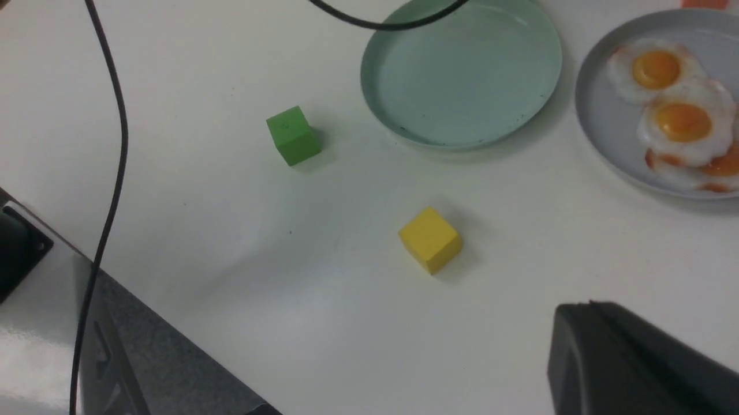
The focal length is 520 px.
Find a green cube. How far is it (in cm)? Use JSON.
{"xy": [292, 135], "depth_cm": 47.5}
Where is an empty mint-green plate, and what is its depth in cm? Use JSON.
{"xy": [462, 75], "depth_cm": 50.5}
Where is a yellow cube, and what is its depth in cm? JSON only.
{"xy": [430, 238], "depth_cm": 40.9}
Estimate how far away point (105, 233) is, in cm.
50.1
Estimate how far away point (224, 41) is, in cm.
59.2
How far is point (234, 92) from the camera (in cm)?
55.8
